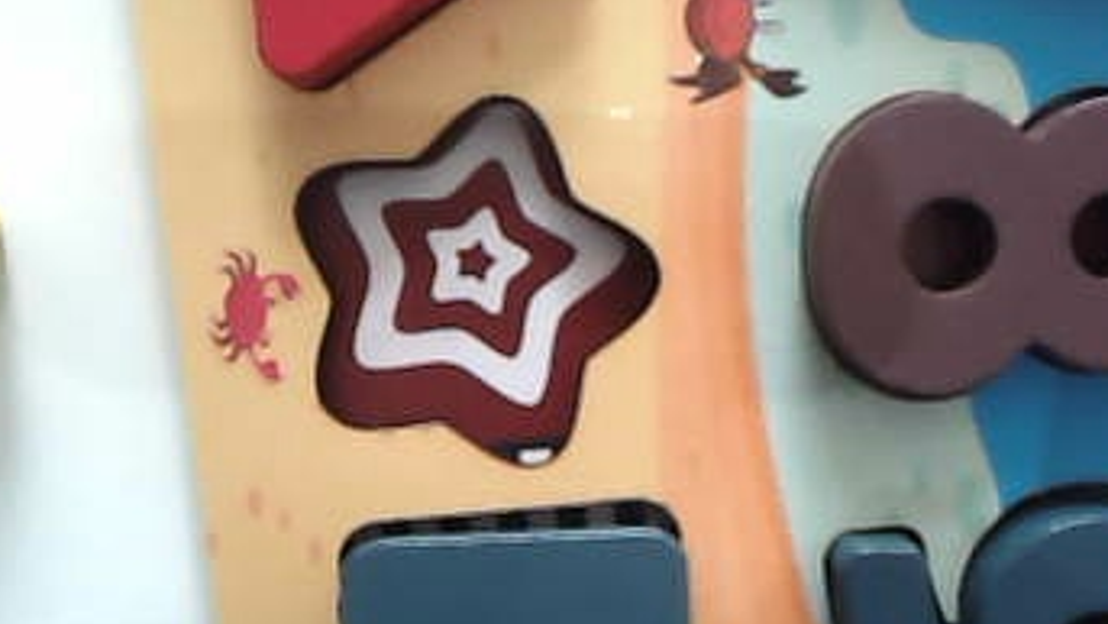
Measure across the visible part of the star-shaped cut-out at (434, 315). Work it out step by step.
Physical size ≈ 3.3 cm
Opposite edges: (317, 366), (626, 233)
Size in the image = √((626 - 317)² + (366 - 233)²) = 336 px
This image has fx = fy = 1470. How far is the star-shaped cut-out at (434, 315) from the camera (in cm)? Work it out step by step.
Distance = focal length × physical size / size in the image = 1470 × 3.3 / 336 = 14.4 cm
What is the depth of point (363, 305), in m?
0.144
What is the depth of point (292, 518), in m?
0.144
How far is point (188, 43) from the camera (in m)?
0.137
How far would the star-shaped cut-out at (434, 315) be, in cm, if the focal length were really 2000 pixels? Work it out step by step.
Distance = focal length × physical size / size in the image = 2000 × 3.3 / 336 = 19.6 cm
